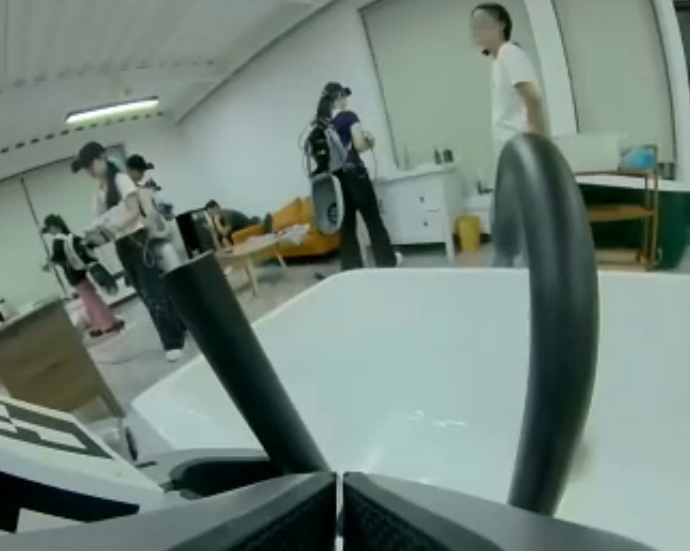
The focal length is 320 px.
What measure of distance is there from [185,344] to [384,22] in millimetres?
3302

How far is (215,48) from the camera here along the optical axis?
3.278 meters

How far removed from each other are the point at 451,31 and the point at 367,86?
0.933 meters

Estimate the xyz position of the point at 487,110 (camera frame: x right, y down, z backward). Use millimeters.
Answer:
(1199, -1432, -2522)

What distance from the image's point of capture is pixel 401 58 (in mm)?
2759

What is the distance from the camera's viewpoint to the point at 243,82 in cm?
374.6

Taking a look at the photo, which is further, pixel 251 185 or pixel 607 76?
pixel 251 185

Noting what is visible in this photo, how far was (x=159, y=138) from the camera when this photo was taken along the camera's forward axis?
4.505 m

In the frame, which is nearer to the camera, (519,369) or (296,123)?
(519,369)

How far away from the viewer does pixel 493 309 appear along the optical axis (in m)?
0.733

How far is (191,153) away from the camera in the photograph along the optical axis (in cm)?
483.6

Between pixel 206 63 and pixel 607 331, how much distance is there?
4.621 meters

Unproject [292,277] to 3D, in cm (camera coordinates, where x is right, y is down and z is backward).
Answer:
(-51.5, 1.7, -316.0)

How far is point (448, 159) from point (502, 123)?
4.164 feet

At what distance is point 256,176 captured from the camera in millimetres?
4206

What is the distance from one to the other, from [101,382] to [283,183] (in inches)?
123.31

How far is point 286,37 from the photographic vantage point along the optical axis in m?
3.223

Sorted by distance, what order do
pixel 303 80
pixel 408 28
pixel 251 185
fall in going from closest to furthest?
pixel 408 28
pixel 303 80
pixel 251 185

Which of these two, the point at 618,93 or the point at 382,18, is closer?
the point at 618,93

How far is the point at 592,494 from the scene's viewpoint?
1.698 feet

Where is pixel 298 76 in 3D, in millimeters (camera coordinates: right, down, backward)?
(-509, -2214, -3340)

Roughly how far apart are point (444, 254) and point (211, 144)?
3.726 metres

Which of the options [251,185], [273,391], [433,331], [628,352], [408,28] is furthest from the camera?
[251,185]
